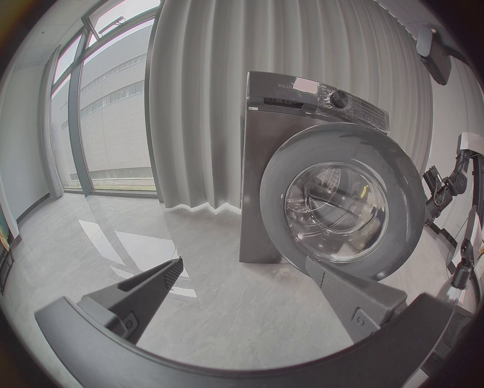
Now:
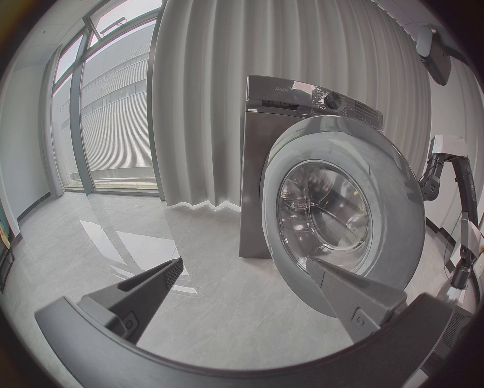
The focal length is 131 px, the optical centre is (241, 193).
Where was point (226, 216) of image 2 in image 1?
[226, 219]
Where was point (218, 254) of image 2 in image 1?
[217, 259]
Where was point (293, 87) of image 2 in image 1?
[296, 84]
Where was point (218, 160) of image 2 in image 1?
[218, 161]
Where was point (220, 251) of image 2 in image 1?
[219, 256]
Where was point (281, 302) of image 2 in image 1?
[283, 309]
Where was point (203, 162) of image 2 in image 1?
[202, 163]
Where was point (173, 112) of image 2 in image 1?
[170, 111]
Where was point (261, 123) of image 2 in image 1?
[263, 123]
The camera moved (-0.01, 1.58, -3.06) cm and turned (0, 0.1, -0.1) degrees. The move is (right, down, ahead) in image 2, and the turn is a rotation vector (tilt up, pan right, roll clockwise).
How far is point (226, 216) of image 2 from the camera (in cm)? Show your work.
Same point in image 1: (226, 219)
Lens distortion: small
With the camera's turn undone = (226, 219) rotated by (0, -0.1, 0.1) degrees = (226, 219)
Parallax in y = 219 - 216 = 3 px, too small to triangulate
Depth by eye ~ 106.9 cm
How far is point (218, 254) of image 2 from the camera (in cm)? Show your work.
Same point in image 1: (217, 259)
Lens distortion: small
With the camera's turn undone = (217, 259) rotated by (0, -0.1, 0.1) degrees = (217, 259)
Parallax in y = 259 - 254 = 5 px, too small to triangulate
Depth by eye ~ 73.2 cm
